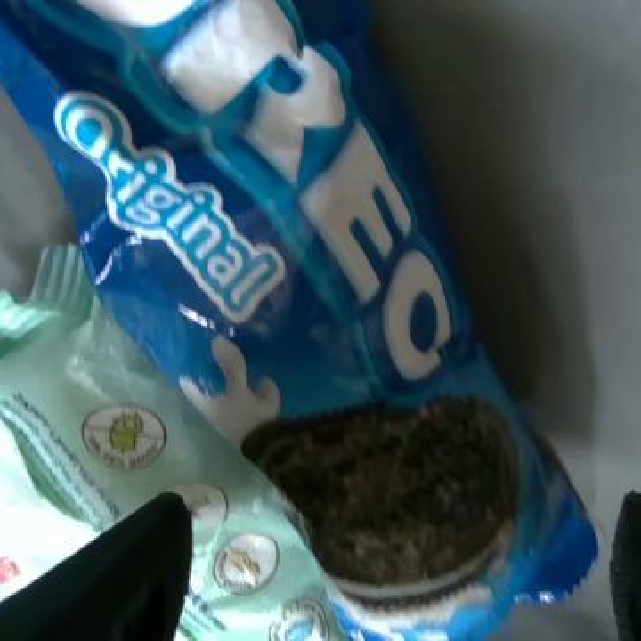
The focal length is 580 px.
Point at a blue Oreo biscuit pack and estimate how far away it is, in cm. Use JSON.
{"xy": [214, 114], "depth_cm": 8.2}
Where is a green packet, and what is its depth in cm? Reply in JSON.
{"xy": [16, 470], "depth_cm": 10.9}
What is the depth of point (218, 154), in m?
0.082
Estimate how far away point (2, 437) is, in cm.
10.8
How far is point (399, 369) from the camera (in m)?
0.095
